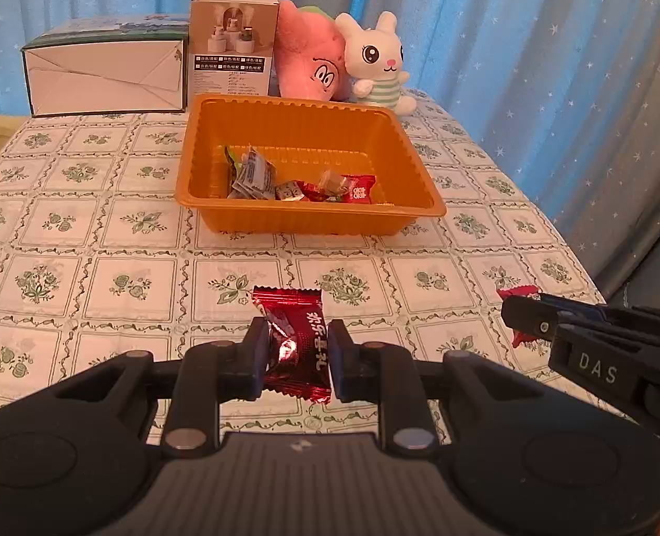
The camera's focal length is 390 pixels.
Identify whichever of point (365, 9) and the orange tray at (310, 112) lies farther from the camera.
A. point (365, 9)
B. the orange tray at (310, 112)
A.
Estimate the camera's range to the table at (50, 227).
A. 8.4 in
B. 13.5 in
B.
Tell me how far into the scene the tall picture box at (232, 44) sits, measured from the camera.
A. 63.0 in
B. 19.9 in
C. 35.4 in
B.
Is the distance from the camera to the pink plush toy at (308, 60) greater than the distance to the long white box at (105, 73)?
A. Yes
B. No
A.
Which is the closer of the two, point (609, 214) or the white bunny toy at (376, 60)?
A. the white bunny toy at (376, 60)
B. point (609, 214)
A.
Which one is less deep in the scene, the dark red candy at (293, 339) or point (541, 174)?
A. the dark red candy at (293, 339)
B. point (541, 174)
A.
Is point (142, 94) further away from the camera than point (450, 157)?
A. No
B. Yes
A.
